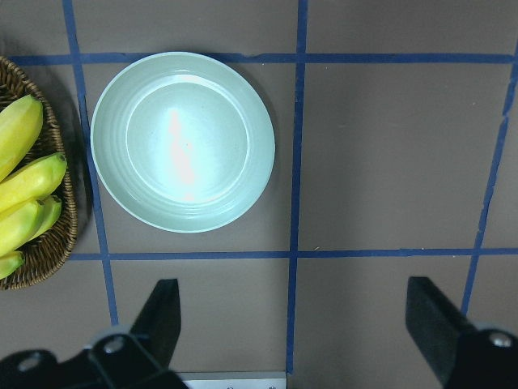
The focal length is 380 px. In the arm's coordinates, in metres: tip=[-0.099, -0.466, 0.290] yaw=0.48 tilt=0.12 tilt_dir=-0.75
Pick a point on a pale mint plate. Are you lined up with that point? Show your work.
Pale mint plate: at (182, 139)
Going straight down, the gripper lands at: (270, 149)
Gap right in the picture ≈ -0.097 m
Gap up in the picture ≈ 0.012 m
Picture right, in the arm's axes = (cos(yaw), sin(yaw)) = (cos(0.48), sin(0.48)) = (0.887, 0.462)
Picture up, in the arm's axes = (-sin(yaw), cos(yaw)) = (-0.462, 0.887)
Move = gap right × picture right + gap up × picture up = -0.097 × (0.887, 0.462) + 0.012 × (-0.462, 0.887) = (-0.092, -0.034) m
New position = tip + move = (-0.099, -0.466) + (-0.092, -0.034) = (-0.191, -0.500) m
Distance to move = √((-0.092)² + (-0.034)²) = 0.098 m
Lined up (within 0.02 m)? 0.098 ≥ 0.02, so no
